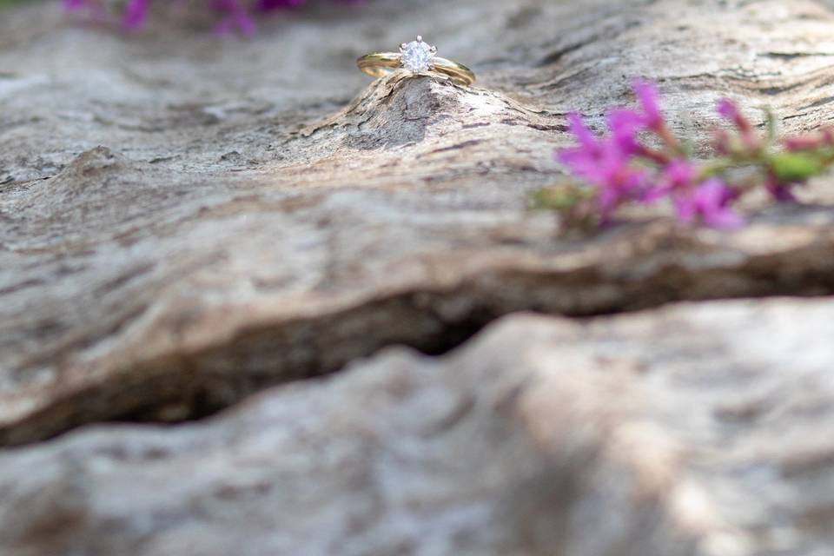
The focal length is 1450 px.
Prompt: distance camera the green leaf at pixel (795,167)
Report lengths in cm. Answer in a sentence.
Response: The range from the camera to the green leaf at pixel (795,167) is 20.0 cm.

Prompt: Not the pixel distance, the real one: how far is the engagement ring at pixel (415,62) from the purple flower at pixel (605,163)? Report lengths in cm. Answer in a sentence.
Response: As the crow flies, the engagement ring at pixel (415,62) to the purple flower at pixel (605,163) is 8.7 cm.

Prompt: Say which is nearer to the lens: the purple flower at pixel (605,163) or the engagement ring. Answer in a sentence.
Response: Of the purple flower at pixel (605,163) and the engagement ring, the shallower in depth is the purple flower.

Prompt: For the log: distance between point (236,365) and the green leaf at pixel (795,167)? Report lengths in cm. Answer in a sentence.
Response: The green leaf at pixel (795,167) lies at a distance from point (236,365) of about 8.1 cm.

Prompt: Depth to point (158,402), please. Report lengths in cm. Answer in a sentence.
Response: Point (158,402) sits 19.2 cm from the camera.

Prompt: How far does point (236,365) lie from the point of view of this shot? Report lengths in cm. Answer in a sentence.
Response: The camera's distance to point (236,365) comes out to 18.9 cm.

